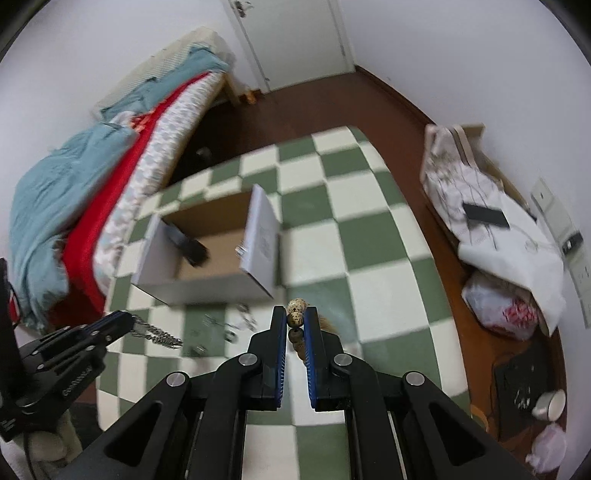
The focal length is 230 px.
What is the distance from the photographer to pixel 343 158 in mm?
378

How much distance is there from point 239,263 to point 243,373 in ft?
0.836

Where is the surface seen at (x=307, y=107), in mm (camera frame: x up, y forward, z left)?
(975, 1522, -86)

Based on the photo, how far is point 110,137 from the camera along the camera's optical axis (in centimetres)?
68.2

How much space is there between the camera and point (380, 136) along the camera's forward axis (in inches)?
43.77

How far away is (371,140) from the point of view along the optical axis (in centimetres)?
110.6

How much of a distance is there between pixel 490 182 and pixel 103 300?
1.176 m

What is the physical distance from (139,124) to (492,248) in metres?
1.947

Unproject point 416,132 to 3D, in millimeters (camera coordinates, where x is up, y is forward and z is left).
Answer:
(606, 1079, -664)

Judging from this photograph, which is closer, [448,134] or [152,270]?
[152,270]

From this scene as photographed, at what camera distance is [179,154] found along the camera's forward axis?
2.749ft

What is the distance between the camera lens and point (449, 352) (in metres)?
0.179

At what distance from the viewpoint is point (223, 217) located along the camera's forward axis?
32.8 centimetres

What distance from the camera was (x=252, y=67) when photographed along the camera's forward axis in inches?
67.92

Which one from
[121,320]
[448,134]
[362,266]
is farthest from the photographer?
[448,134]

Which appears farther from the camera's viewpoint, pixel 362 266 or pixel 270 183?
pixel 270 183

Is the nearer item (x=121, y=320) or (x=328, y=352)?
(x=328, y=352)

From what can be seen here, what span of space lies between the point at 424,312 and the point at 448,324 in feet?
0.103

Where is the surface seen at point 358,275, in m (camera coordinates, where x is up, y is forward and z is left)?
(-0.040, 0.257, -0.071)

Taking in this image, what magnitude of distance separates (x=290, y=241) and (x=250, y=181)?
16.5cm

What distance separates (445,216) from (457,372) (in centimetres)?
52.6

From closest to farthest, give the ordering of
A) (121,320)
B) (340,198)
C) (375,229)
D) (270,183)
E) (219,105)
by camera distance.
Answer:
(121,320) < (375,229) < (340,198) < (270,183) < (219,105)

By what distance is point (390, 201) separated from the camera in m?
0.302
